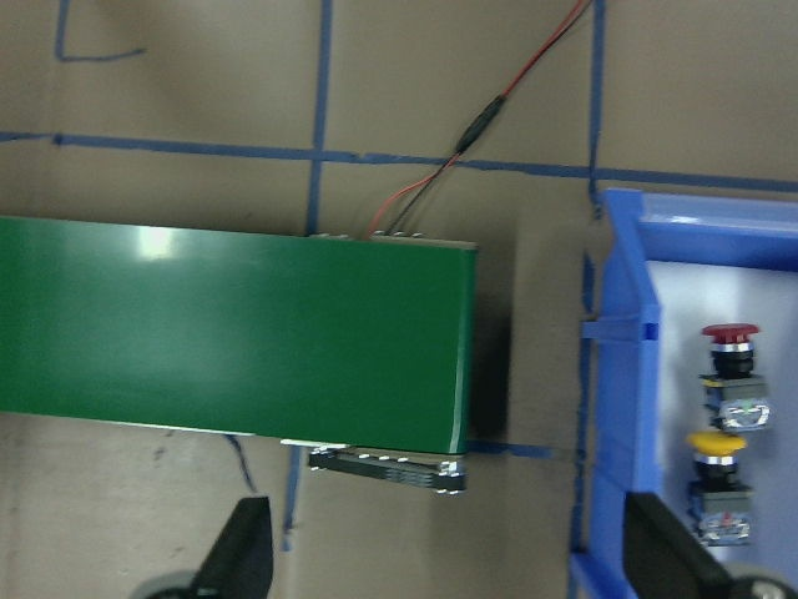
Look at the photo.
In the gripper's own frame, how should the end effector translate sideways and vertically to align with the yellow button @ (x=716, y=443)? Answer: 217 mm to the right; 76 mm down
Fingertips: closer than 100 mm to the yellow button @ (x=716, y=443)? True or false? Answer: False
